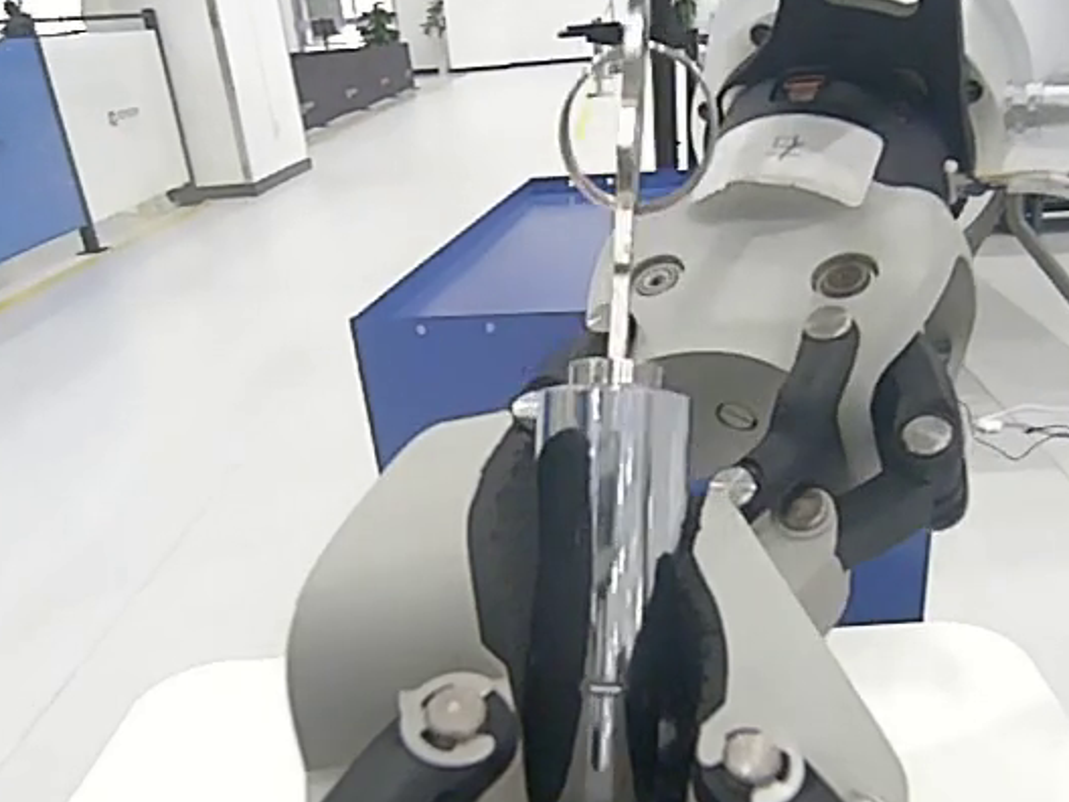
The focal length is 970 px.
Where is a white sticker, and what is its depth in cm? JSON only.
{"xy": [833, 158], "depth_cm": 18.4}
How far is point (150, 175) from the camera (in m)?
5.584
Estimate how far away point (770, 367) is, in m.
0.172
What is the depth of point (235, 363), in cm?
326.2
